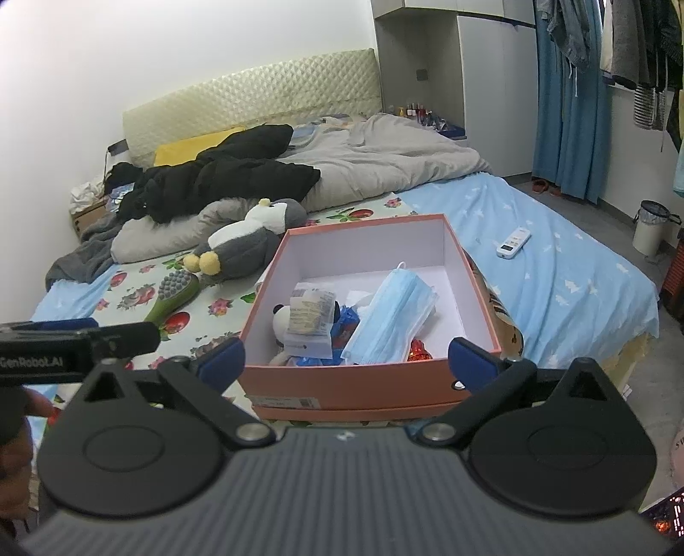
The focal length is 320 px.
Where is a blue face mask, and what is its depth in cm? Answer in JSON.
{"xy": [402, 303], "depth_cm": 46.0}
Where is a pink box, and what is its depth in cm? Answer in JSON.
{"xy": [350, 255], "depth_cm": 63.3}
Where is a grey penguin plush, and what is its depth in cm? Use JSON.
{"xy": [246, 246], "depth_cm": 65.1}
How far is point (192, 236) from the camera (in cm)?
85.4
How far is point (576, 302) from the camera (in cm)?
46.5
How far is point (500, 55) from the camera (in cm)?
160.4
